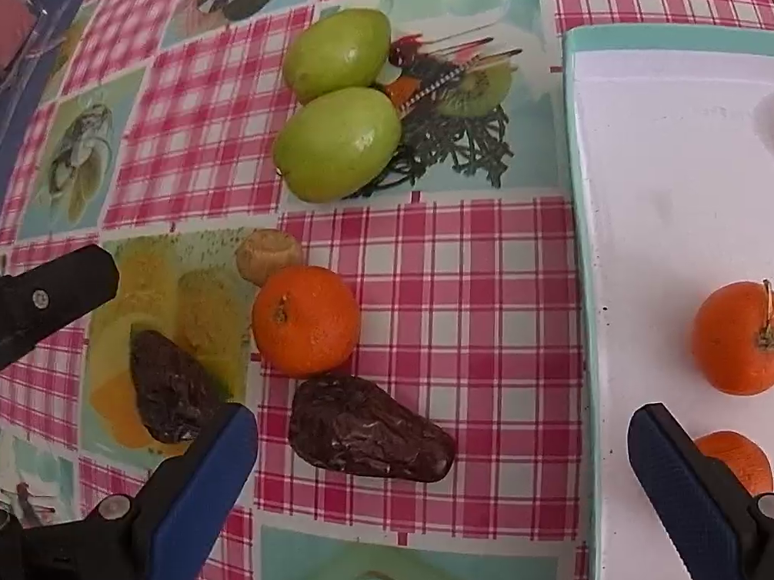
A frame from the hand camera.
max dimension of the dark wrinkled fruit at column 349, row 426 (cm) = 5.3
the dark wrinkled fruit at column 349, row 426 depth (from camera) (cm) = 13.6
